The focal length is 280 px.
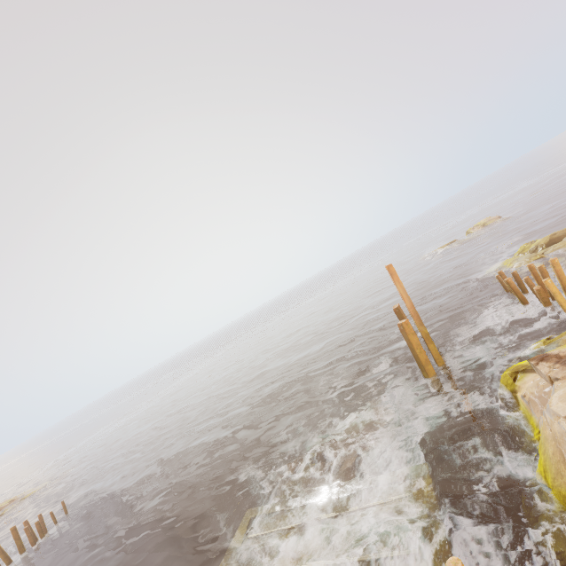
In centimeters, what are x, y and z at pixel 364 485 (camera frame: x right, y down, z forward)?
(259, 648, 902)

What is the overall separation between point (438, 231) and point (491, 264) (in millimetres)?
60639

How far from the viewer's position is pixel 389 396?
1380 cm

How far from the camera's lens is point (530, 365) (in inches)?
348

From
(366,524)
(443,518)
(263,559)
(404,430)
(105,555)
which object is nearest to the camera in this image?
(443,518)

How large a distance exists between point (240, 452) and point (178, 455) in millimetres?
8834

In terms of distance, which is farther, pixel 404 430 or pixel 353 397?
pixel 353 397

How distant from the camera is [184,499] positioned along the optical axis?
52.3ft

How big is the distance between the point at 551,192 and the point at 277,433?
53913 mm

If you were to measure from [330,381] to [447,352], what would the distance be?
8.21 metres

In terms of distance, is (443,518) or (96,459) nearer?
(443,518)

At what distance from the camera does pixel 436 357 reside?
42.2 feet

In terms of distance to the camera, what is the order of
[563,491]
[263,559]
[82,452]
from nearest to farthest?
[563,491], [263,559], [82,452]

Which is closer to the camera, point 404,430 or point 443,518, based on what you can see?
point 443,518

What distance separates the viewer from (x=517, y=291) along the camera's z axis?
45.2 feet

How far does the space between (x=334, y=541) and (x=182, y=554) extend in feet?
26.6

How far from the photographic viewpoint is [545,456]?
6.37 metres

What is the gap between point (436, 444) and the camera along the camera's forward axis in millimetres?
10053

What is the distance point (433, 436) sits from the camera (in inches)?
411

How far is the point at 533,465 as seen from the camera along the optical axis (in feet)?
23.4

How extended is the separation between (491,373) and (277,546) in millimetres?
10464

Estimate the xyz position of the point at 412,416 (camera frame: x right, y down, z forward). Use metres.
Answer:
(5.54, 5.75, 12.15)

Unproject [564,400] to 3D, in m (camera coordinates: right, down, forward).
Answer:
(6.43, 2.70, 6.47)
